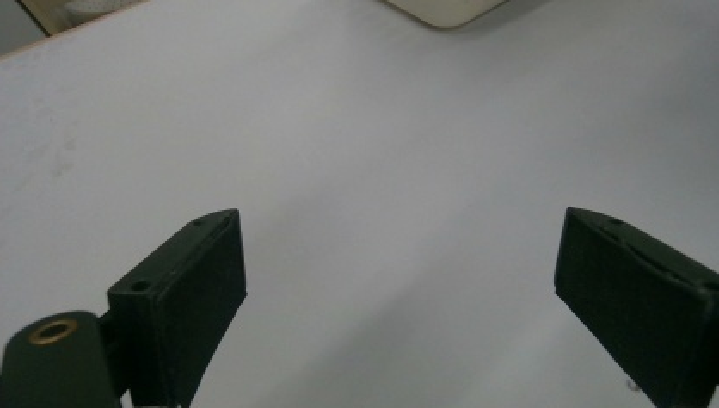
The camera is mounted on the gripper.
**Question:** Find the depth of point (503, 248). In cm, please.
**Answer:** 16.4 centimeters or so.

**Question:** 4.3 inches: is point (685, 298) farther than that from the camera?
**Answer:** No.

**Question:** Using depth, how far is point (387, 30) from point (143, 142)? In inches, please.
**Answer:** It's about 7.3 inches.

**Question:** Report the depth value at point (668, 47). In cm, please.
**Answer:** That's 22.8 centimeters.

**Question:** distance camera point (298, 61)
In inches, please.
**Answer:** 10.5 inches or so.

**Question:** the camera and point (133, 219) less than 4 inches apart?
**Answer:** No.

